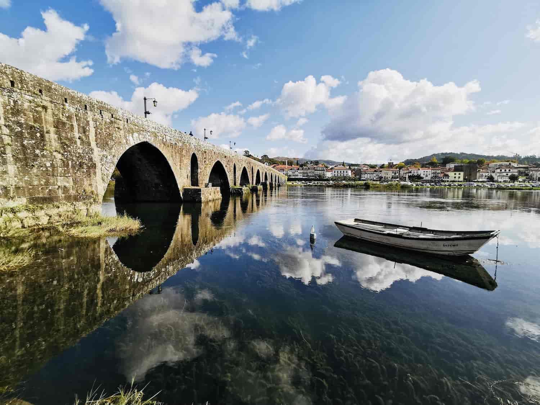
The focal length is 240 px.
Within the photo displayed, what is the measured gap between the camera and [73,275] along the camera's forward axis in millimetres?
6594

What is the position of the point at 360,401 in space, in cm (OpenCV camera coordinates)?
(126, 278, 334)

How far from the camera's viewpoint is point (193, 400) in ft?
10.6

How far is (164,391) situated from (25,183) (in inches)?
419

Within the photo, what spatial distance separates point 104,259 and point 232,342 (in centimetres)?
620

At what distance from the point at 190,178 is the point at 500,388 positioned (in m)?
28.2

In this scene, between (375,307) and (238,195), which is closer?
(375,307)

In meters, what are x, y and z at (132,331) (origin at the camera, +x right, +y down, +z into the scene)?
(-2.60, 2.43, 4.54)

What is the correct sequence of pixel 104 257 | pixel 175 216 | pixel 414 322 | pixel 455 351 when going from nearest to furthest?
1. pixel 455 351
2. pixel 414 322
3. pixel 104 257
4. pixel 175 216

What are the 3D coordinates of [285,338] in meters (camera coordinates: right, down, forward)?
(0.29, 2.60, 4.58)

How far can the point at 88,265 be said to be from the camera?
24.5 feet

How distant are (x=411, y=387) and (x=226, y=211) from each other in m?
19.1

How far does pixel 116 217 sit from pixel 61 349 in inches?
425

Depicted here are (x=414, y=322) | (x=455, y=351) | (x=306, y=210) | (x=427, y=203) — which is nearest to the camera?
(x=455, y=351)

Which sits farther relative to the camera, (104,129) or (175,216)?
(175,216)

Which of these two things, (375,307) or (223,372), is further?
(375,307)

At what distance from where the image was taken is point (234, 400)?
328 cm

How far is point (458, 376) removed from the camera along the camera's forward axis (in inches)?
153

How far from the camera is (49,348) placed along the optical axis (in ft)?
12.9

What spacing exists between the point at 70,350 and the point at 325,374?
4183mm

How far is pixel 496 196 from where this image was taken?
51.0m

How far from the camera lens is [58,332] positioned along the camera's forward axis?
14.3 feet

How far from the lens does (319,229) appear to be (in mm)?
15227
